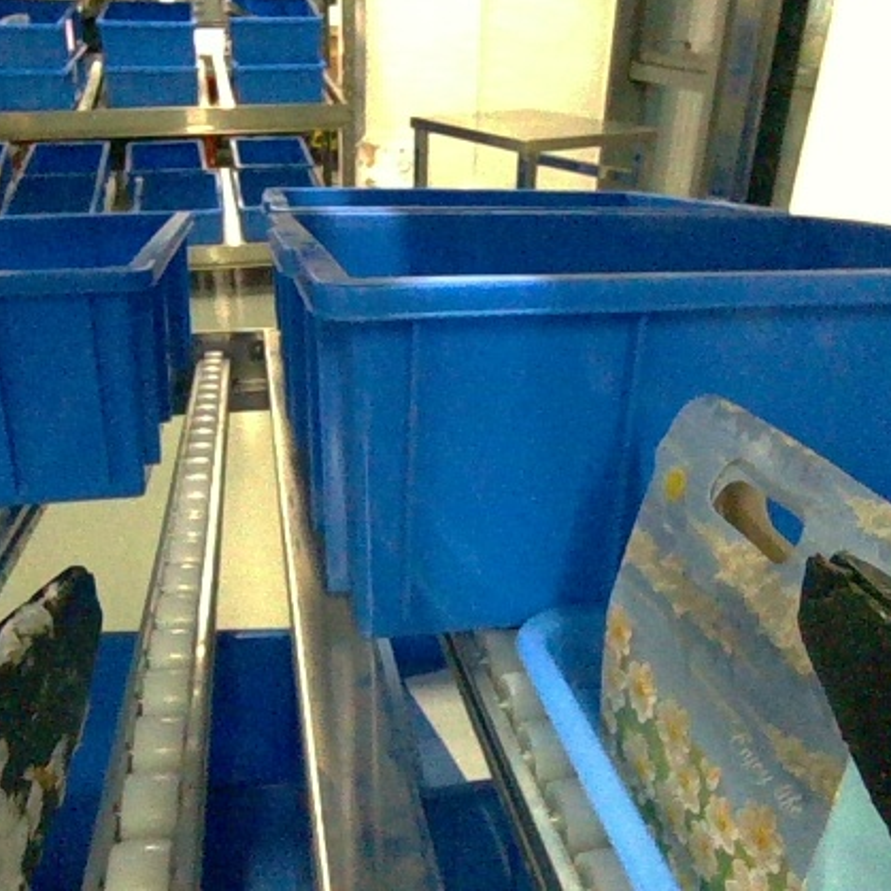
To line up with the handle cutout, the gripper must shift right.
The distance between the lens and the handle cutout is 26.9 cm.
